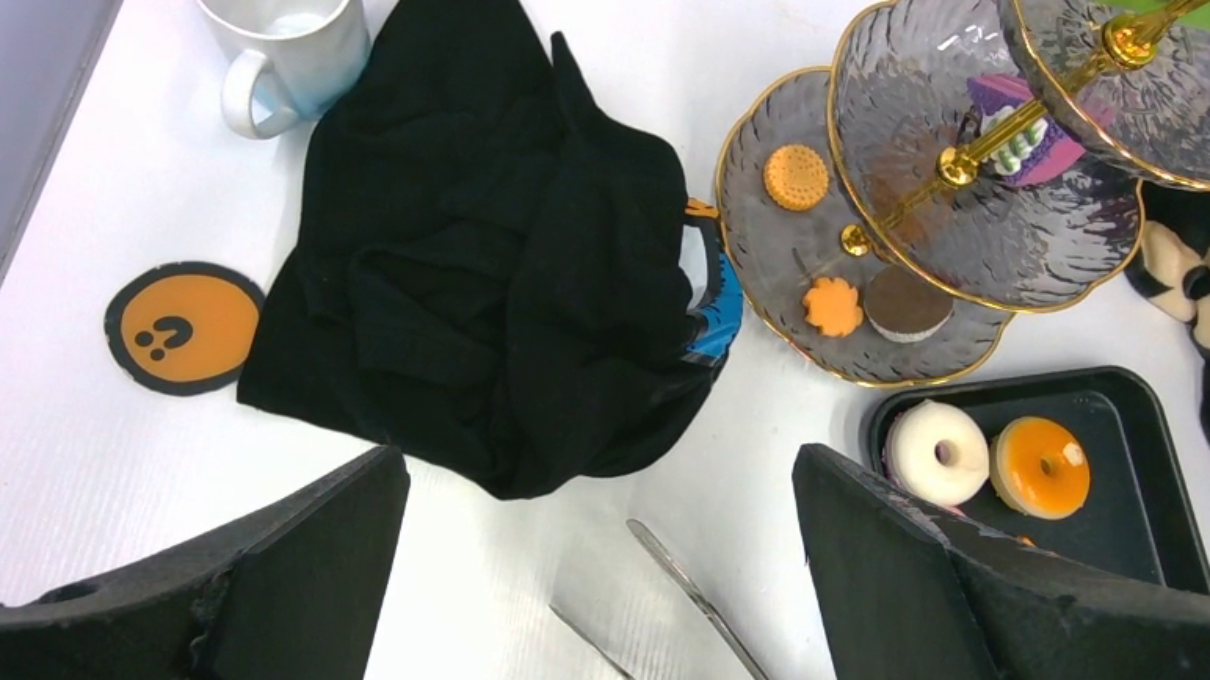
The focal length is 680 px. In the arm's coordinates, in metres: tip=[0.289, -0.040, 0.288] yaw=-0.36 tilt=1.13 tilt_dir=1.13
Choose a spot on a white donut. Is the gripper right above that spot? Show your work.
White donut: pixel (936, 450)
Spot straight below the gripper: (520, 513)
Gap right in the picture ≈ 0.279 m
Gap up in the picture ≈ 0.042 m
Picture right, in the arm's axes = (cos(yaw), sin(yaw)) = (cos(-0.36), sin(-0.36)) = (0.936, -0.352)
Picture up, in the arm's axes = (-sin(yaw), cos(yaw)) = (0.352, 0.936)
Move = gap right * picture right + gap up * picture up = 0.279 * (0.936, -0.352) + 0.042 * (0.352, 0.936) = (0.276, -0.059) m
Goal = tip + move = (0.289, -0.040) + (0.276, -0.059) = (0.565, -0.099) m
Distance to move = sqrt(0.276^2 + (-0.059)^2) = 0.282 m
Lined up (within 0.02 m)? 0.282 >= 0.02, so no
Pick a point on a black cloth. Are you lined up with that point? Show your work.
Black cloth: pixel (474, 334)
Spot straight below the gripper: (520, 513)
Gap right in the picture ≈ -0.032 m
Gap up in the picture ≈ 0.097 m
Picture right, in the arm's axes = (cos(yaw), sin(yaw)) = (cos(-0.36), sin(-0.36)) = (0.936, -0.352)
Picture up, in the arm's axes = (-sin(yaw), cos(yaw)) = (0.352, 0.936)
Move = gap right * picture right + gap up * picture up = -0.032 * (0.936, -0.352) + 0.097 * (0.352, 0.936) = (0.004, 0.102) m
Goal = tip + move = (0.289, -0.040) + (0.004, 0.102) = (0.293, 0.062) m
Distance to move = sqrt(0.004^2 + 0.102^2) = 0.102 m
Lined up (within 0.02 m)? 0.102 >= 0.02, so no
